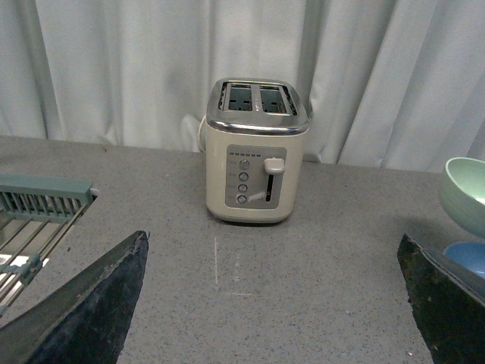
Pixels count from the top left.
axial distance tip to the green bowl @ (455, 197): 23.9 cm.
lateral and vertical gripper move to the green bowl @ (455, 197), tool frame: 25.8 cm right and 13.3 cm down.
